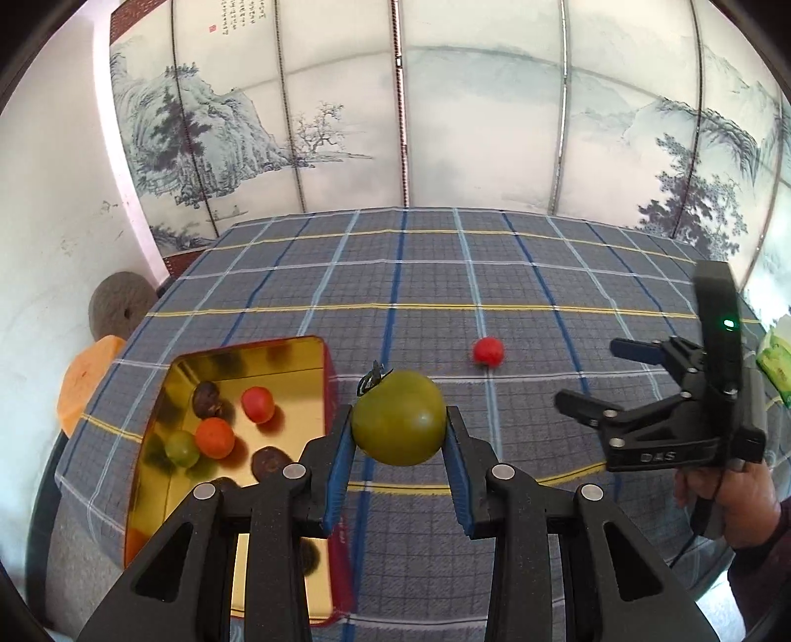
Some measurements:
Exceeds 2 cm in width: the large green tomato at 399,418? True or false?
True

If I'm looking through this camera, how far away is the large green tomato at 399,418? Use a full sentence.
The distance from the camera to the large green tomato at 399,418 is 3.9 in.

